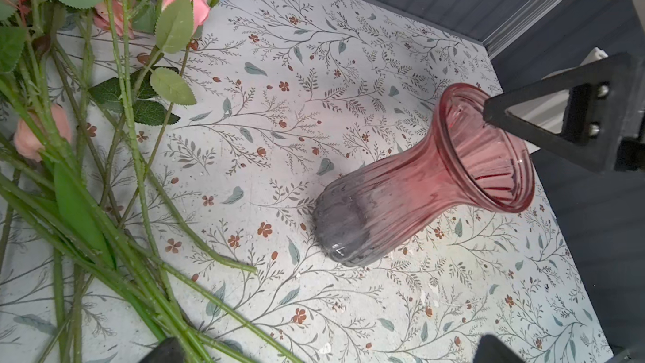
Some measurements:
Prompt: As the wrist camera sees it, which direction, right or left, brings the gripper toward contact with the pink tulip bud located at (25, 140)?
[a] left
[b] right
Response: a

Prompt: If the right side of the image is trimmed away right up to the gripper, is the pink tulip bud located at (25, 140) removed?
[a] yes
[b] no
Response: b

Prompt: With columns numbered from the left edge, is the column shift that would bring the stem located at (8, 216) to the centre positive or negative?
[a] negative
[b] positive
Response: b

